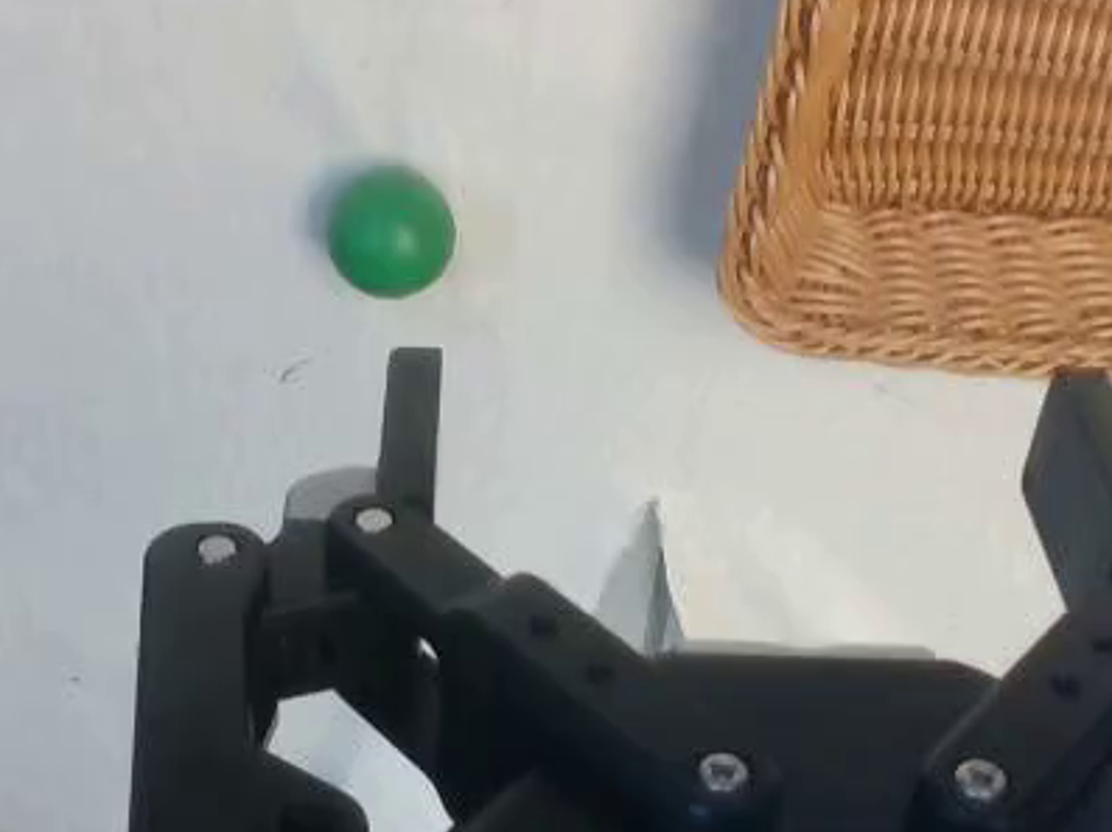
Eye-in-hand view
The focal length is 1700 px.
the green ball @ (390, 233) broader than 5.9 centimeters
no

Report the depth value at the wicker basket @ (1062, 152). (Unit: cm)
It's 56.7 centimeters away.

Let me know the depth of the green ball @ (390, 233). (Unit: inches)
Roughly 22.4 inches from the viewpoint.

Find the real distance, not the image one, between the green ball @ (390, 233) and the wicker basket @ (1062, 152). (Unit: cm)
Close to 22.4 centimeters.

